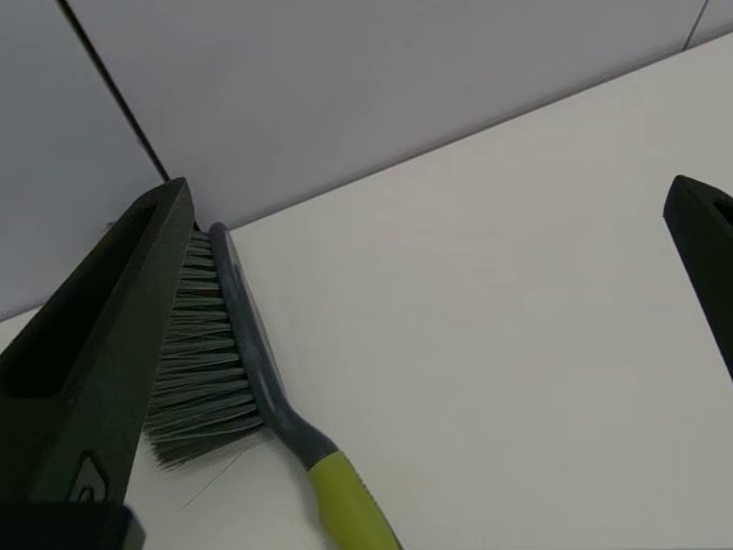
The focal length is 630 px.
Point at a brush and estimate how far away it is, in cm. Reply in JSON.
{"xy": [218, 395], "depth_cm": 33.1}
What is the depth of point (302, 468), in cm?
34.2
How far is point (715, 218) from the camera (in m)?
0.103
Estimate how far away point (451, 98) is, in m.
0.405
